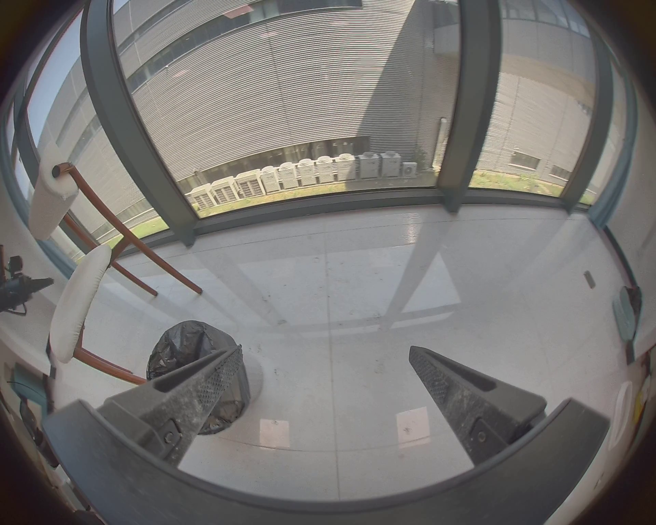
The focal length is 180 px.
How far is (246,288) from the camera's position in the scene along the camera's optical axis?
658mm

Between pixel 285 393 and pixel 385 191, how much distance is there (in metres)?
0.94

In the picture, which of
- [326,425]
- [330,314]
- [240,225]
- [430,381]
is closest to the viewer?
[430,381]

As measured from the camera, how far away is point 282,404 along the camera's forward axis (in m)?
0.41

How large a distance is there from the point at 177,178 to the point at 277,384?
3.420 ft

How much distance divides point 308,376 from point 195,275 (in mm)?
698

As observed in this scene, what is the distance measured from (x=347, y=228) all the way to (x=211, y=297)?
663 mm

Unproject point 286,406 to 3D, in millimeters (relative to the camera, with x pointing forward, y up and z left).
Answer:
(411, -415, 117)

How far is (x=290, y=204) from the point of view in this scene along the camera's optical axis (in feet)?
2.78

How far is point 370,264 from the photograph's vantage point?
0.65 m

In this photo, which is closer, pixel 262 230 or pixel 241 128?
pixel 241 128

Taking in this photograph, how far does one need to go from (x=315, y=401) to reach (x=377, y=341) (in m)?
0.25

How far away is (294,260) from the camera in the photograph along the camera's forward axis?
71.0cm

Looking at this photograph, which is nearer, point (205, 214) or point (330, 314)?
point (330, 314)

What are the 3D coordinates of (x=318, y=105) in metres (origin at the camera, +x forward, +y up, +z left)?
(0.535, 0.600, 0.033)

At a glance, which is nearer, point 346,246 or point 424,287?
point 424,287

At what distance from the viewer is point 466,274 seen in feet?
1.87

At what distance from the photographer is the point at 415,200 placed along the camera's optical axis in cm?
80.7

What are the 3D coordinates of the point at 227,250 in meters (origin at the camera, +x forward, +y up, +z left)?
(0.795, 0.056, 0.493)

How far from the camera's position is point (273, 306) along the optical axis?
60.2cm

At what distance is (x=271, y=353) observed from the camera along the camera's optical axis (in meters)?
0.51

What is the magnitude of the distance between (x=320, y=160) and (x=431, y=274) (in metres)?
0.67

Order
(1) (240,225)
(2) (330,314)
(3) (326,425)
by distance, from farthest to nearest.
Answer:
(1) (240,225), (2) (330,314), (3) (326,425)
